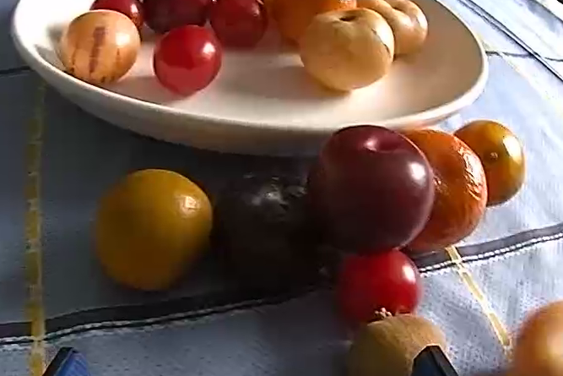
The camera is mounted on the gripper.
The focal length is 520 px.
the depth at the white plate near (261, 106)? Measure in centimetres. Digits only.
23.7
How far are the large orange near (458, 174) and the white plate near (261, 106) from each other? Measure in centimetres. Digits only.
10.0
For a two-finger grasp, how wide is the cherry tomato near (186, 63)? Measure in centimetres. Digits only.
3.2
